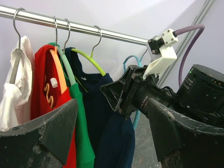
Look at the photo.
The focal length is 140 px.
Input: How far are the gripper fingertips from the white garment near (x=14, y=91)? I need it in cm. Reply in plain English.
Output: The separation between the fingertips and the white garment near (x=14, y=91) measures 13.7 cm.
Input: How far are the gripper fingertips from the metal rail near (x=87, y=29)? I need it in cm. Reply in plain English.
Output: The separation between the fingertips and the metal rail near (x=87, y=29) measures 22.0 cm.
